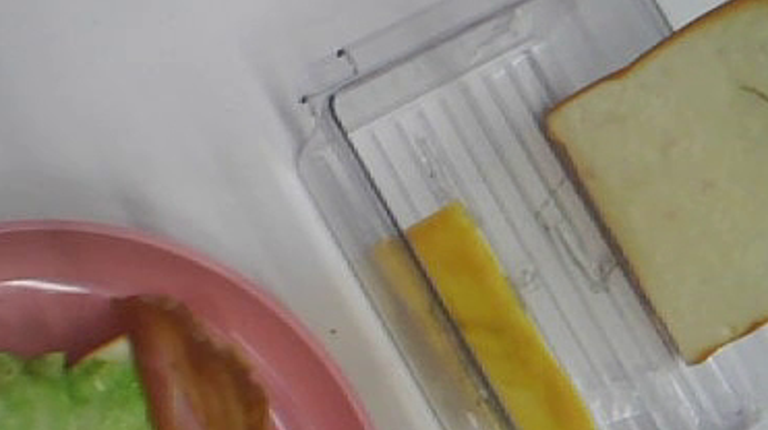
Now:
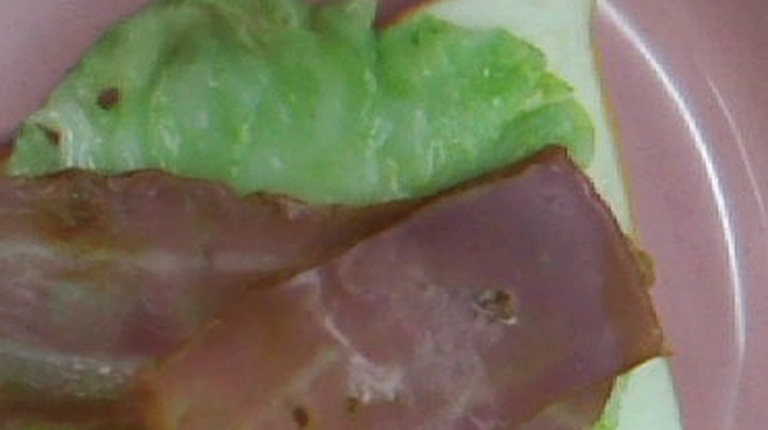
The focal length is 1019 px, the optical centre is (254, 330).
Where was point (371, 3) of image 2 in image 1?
[61, 354]
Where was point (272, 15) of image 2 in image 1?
[1, 369]
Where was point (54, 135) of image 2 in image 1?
out of view
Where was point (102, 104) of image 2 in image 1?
out of view
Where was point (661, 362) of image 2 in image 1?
out of view
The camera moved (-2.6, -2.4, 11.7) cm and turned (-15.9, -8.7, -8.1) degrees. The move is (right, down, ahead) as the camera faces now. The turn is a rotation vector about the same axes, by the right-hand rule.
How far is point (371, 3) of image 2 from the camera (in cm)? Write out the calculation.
In image 1: (61, 354)
Lens distortion: small
Without the rotation = (61, 354) rotated by (15.9, 8.7, 8.1) degrees = (233, 51)
Shift in x = 233 − 371 = -138 px
Pixels from centre = 233 − 254 = -21 px
Depth = (focal length × move right − pixels from centre × move ahead) ÷ shift = (1019 × (-2.6) − (-21) × 11.7) ÷ (-138) = (-2649.4 − (-245.7)) ÷ (-138) = -2403.7 ÷ (-138) = 17.4 cm
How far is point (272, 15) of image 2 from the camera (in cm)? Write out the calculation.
In image 1: (1, 369)
Lens distortion: small
Without the rotation = (1, 369) rotated by (15.9, 8.7, 8.1) degrees = (173, 59)
Shift in x = 173 − 272 = -99 px
Pixels from centre = 173 − 254 = -81 px
Depth = (focal length × move right − pixels from centre × move ahead) ÷ shift = (1019 × (-2.6) − (-81) × 11.7) ÷ (-99) = (-2649.4 − (-947.7)) ÷ (-99) = -1701.7 ÷ (-99) = 17.2 cm
